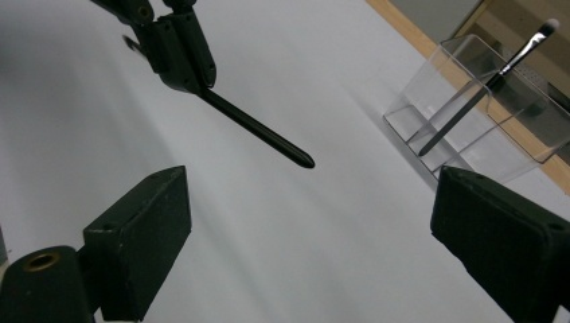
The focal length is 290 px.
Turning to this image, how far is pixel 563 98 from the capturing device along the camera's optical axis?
162.5cm

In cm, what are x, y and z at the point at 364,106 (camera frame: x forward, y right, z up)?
(34.0, 9.4, 6.3)

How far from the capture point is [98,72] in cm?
27.2

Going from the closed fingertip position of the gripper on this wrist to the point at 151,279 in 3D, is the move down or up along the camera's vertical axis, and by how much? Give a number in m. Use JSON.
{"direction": "down", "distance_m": 0.022}

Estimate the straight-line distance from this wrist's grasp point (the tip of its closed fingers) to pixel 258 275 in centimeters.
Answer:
12.9

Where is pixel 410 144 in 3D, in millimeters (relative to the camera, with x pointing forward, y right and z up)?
(319, 138, 18)

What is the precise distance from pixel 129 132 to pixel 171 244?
0.20 m

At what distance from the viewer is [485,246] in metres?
0.07

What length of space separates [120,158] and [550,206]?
0.45 metres

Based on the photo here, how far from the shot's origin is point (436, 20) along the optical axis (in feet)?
4.45

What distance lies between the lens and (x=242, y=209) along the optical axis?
0.778 ft

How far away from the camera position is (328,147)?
0.965ft

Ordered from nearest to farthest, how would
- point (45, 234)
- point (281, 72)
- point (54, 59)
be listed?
point (45, 234) < point (54, 59) < point (281, 72)

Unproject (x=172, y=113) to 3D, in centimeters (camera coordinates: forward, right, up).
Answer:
(26.9, -10.3, 4.4)

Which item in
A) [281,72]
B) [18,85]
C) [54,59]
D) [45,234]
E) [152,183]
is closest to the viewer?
[152,183]

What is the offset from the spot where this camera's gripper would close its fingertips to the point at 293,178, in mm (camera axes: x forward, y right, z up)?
(152, 0, -9)

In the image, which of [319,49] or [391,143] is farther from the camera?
[319,49]

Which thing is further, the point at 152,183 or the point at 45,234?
the point at 45,234

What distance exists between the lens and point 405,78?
0.39m

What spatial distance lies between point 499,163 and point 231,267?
0.782 ft

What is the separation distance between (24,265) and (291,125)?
25.3 centimetres

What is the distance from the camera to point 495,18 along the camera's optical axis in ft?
3.92

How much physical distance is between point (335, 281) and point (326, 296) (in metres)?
0.01

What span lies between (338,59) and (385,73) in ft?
0.22

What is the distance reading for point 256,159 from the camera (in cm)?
26.5

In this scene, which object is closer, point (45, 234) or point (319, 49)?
point (45, 234)

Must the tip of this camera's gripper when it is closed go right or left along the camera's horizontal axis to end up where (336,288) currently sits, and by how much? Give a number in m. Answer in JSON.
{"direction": "right", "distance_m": 0.031}
